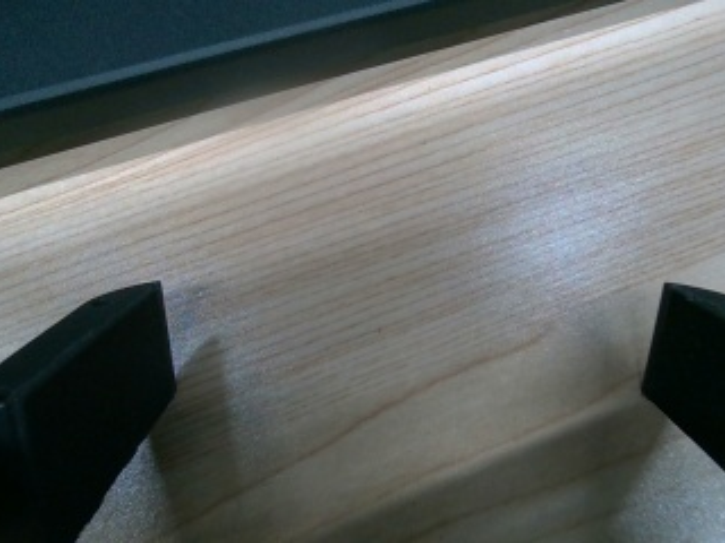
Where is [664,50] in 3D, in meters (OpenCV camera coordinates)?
(0.100, -0.073, 0.163)

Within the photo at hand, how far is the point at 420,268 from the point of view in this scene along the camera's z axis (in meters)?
0.138

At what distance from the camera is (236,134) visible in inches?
5.83

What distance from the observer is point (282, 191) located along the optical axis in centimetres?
14.3

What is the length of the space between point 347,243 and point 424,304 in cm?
2.7

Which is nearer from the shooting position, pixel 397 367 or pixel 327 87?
pixel 397 367

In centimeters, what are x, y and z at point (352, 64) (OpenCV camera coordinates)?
(-0.3, -6.6, 15.8)

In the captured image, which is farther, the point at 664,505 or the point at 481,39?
the point at 481,39

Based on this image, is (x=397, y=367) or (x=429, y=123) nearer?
(x=397, y=367)

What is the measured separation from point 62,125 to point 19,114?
0.42 inches

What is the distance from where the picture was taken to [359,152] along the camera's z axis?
0.148 m

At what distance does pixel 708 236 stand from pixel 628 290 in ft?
0.102

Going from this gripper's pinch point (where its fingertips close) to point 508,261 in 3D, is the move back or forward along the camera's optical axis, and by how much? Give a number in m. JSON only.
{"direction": "forward", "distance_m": 0.026}

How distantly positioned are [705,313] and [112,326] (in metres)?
0.094

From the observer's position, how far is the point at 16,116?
132 mm

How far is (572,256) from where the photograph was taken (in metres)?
0.140

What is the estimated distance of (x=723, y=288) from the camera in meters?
0.139

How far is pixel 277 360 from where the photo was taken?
0.128 metres

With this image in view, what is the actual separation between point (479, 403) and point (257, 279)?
68mm

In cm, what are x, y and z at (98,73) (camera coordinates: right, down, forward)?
(-7.7, -5.8, 14.2)

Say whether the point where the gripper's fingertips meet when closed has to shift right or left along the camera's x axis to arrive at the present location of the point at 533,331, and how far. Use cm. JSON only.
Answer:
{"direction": "right", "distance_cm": 3.8}

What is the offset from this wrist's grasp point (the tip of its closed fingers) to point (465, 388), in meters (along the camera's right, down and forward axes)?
(0.018, 0.023, 0.015)

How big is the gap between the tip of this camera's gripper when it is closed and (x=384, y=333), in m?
0.021

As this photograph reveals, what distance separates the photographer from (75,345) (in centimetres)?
6.8

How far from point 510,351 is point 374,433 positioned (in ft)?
0.138
